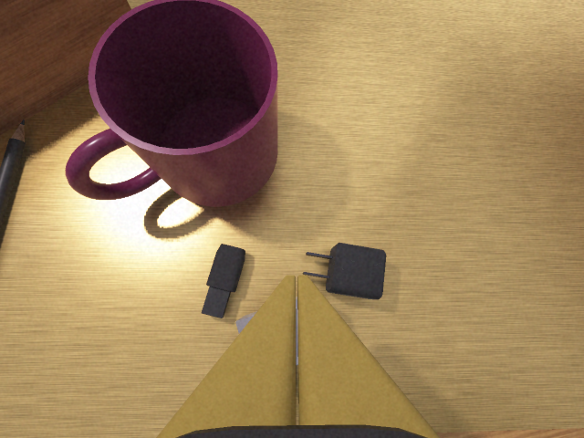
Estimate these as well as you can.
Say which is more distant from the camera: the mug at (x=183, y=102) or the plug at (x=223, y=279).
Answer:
The mug.
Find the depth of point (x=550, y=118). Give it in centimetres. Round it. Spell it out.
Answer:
Twenty-five centimetres.
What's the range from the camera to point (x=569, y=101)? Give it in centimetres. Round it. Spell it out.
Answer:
Twenty-five centimetres.
